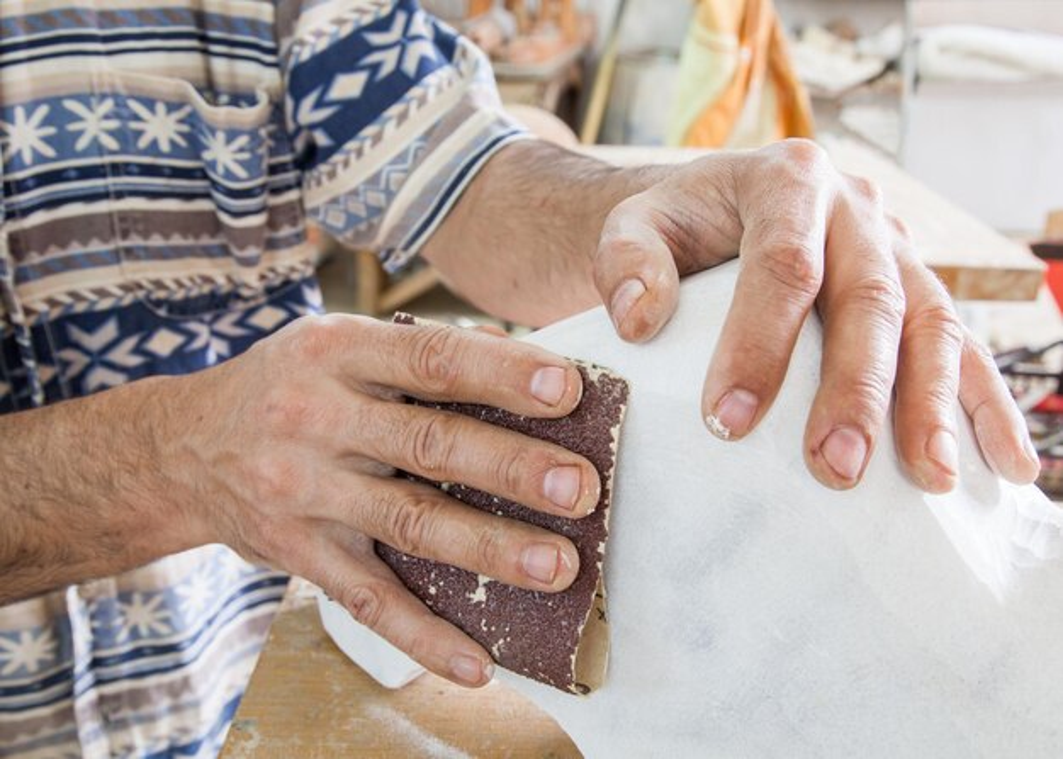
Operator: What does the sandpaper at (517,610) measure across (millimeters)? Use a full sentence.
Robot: The width across the sandpaper at (517,610) works out to 86 millimeters.
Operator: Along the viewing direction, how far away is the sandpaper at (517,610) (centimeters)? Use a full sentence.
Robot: The sandpaper at (517,610) appears at a camera distance of 56.1 centimeters.
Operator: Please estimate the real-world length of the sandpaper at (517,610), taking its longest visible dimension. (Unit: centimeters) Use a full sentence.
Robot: The span of the sandpaper at (517,610) along its longest direction is 12.0 centimeters.
